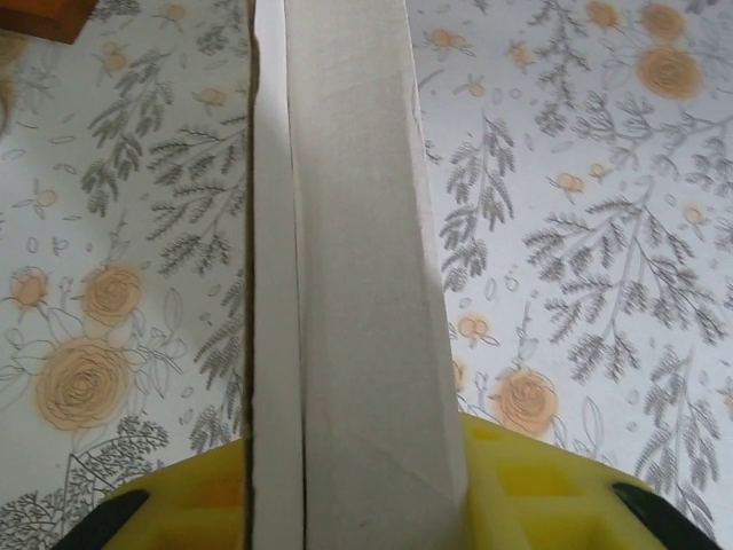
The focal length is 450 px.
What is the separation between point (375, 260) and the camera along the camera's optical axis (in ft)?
0.241

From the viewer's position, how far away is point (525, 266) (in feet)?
0.734

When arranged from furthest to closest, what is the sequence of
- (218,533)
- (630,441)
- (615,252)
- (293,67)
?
(615,252) → (630,441) → (293,67) → (218,533)

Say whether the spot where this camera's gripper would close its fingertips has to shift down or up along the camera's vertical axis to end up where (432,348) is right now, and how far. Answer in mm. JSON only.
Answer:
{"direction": "up", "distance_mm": 23}

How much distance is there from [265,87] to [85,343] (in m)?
0.178

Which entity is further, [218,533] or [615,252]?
[615,252]

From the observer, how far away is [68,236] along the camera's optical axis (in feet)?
0.716

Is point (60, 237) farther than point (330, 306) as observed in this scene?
Yes

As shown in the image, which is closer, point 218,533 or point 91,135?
point 218,533

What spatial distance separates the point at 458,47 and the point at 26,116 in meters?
0.246

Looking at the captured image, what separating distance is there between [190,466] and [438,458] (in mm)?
39

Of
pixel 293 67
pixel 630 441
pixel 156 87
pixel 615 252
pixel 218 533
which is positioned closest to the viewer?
pixel 218 533

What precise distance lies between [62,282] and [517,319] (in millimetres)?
218

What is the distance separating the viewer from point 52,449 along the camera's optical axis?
0.615 ft

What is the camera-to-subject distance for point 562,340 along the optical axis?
0.697 ft

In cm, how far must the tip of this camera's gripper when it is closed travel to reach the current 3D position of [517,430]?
12.7

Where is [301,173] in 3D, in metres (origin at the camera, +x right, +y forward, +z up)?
(-0.012, 0.076, 0.017)

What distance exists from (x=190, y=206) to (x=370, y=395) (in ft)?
0.625

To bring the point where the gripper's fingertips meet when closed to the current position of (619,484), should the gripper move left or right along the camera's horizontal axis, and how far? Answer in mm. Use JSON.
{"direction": "right", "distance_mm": 34}

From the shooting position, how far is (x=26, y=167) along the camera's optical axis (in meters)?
0.229

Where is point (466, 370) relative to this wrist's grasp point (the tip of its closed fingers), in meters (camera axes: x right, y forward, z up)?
(0.043, 0.112, -0.009)

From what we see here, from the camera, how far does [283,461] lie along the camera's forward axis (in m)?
0.065

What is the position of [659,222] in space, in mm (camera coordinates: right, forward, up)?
(154, 235, 28)

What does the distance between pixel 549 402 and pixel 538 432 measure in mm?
14

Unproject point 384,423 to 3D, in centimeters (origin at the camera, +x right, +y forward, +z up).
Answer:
(0.2, 6.7, -2.2)

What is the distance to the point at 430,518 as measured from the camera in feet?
0.208

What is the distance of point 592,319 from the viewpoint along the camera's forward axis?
217 millimetres
